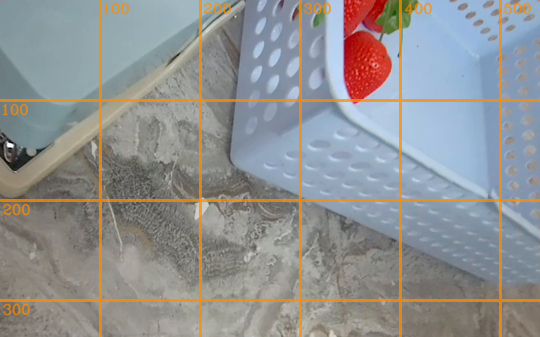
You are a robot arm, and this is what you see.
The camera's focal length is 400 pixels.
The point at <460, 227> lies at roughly 27.8 cm from the camera.
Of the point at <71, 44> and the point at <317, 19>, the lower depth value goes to the point at <71, 44>.
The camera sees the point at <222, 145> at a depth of 23.0 cm.
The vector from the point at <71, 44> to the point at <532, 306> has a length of 49.5 cm.
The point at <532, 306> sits 45.5 cm from the camera.
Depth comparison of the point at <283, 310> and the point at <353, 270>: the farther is the point at <353, 270>.
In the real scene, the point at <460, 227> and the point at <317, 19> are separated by 16.1 cm, point to point.
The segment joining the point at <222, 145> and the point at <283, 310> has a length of 9.4 cm.
